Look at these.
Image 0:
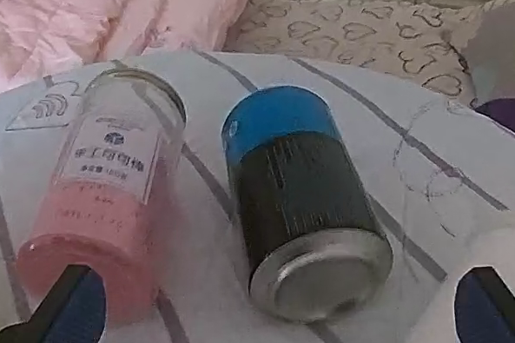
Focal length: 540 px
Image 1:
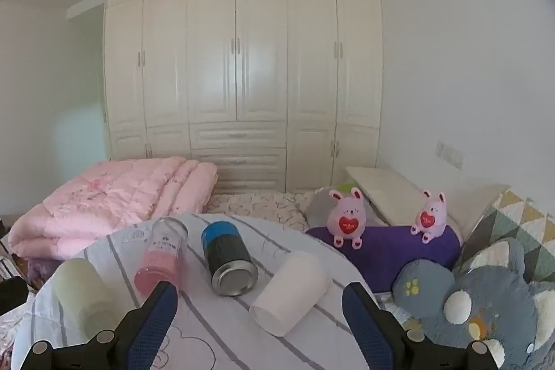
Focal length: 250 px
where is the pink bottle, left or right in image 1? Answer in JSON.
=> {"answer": "left"}
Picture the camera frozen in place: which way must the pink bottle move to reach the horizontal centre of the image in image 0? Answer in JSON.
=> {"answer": "right"}
